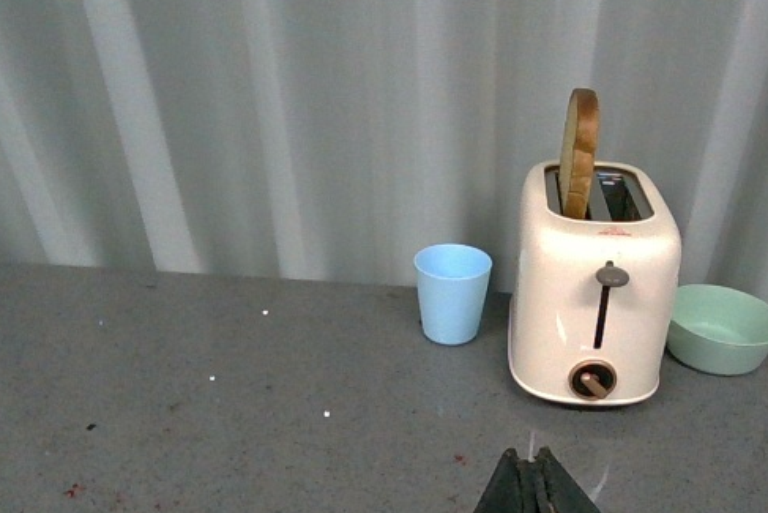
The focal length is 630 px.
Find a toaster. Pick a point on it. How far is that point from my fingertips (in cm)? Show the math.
Where the fingertips would meet: at (516, 471), depth ~ 10.2 cm
Toaster: at (596, 278), depth ~ 45.7 cm
Ahead = object depth - fingertip depth = 45.7 - 10.2 = 35.5 cm
Right of the fingertips ~ 8.9 cm
Down from the fingertips ~ -6.5 cm
Straight-line distance = sqrt(ahead**2 + right**2 + down**2) = sqrt(35.5**2 + 8.9**2 + (-6.5)**2) = 37.2 cm
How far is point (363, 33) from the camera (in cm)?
62.3
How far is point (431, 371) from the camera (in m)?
0.60
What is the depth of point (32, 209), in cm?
73.7
